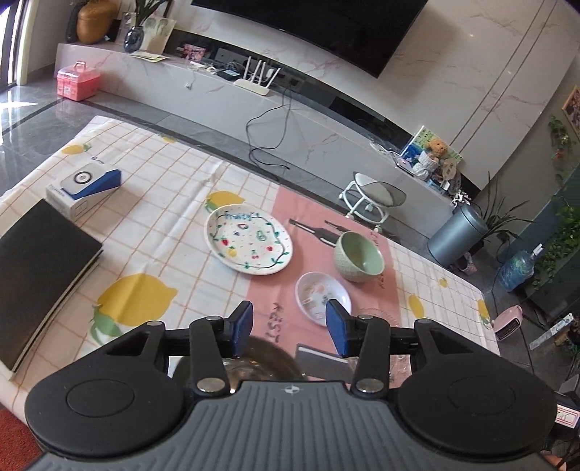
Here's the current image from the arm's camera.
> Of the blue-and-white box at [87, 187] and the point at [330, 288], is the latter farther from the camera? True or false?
true
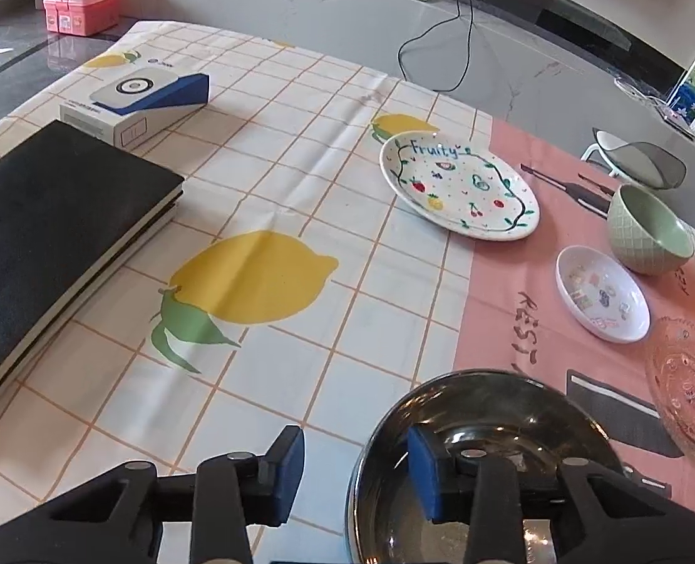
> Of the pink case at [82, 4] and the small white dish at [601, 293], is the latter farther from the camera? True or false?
false
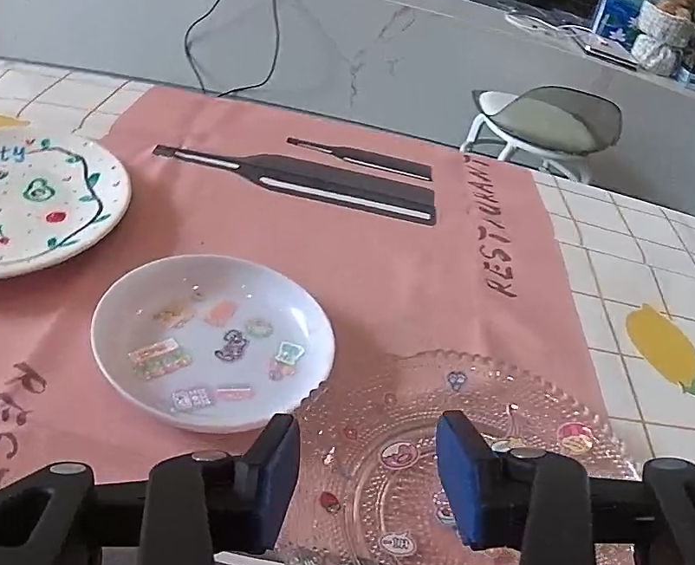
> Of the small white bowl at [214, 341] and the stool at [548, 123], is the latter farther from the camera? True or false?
true
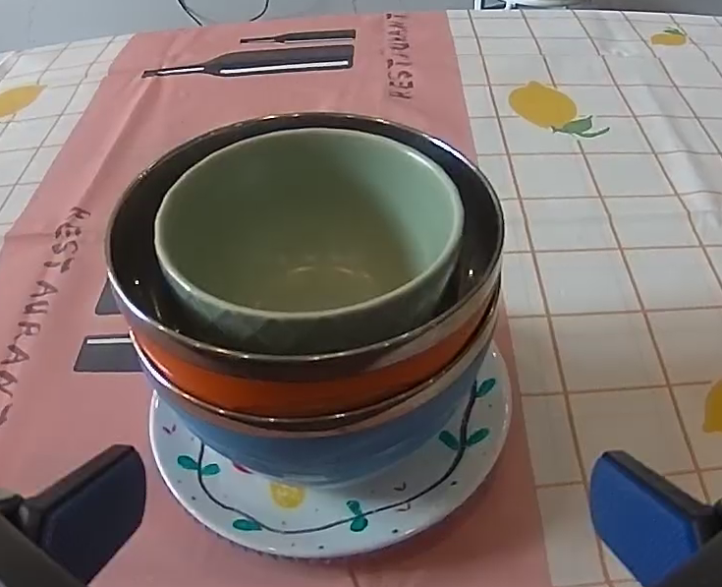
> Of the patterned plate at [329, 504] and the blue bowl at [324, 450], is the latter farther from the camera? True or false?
false
